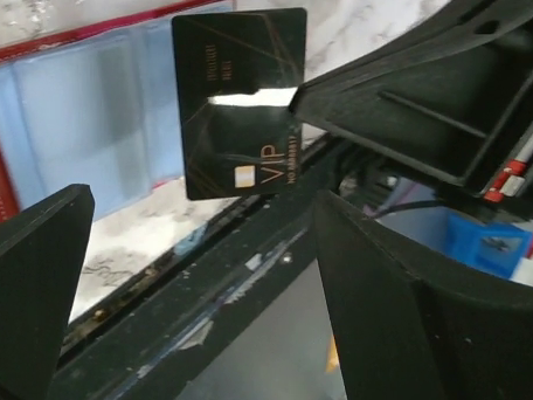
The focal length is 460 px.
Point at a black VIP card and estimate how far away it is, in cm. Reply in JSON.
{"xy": [241, 59], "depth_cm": 17.8}
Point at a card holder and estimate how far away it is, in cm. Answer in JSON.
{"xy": [82, 111], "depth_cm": 21.6}
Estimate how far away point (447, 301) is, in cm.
6.3
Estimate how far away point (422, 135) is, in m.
0.20
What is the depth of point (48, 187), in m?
0.22
